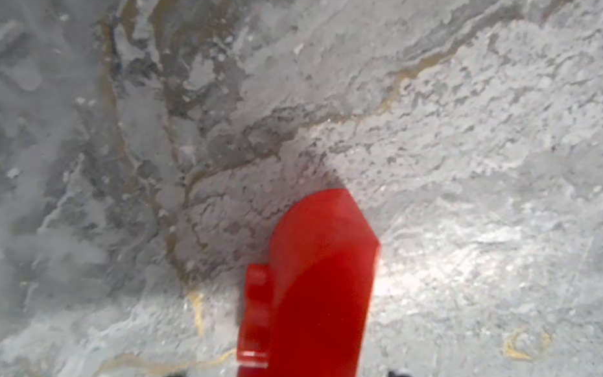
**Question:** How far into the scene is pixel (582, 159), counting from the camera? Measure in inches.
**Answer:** 4.7 inches

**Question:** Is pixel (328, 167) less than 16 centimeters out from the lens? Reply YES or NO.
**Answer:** YES

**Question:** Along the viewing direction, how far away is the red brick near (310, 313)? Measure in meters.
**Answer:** 0.086 meters

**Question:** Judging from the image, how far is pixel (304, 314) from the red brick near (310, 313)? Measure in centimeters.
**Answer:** 0.1 centimeters

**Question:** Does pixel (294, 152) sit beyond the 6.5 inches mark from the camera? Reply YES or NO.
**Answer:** NO

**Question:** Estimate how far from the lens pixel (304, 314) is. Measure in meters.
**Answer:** 0.086 meters

